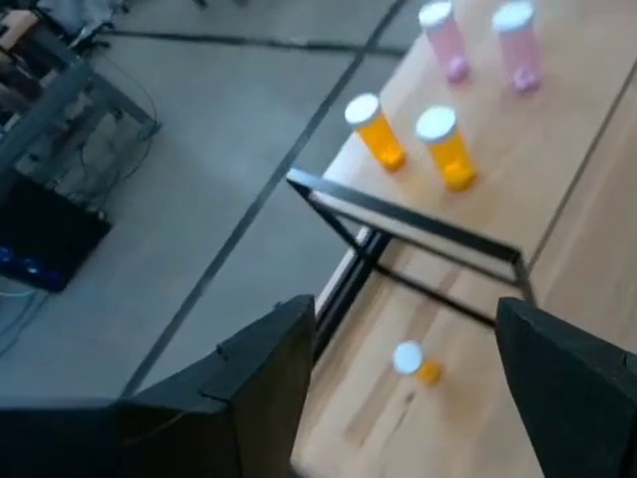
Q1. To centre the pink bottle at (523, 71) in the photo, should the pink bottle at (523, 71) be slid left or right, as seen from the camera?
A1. left

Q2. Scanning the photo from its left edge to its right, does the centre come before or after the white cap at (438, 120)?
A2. before

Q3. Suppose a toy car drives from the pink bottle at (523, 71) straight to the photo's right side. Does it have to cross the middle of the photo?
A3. no

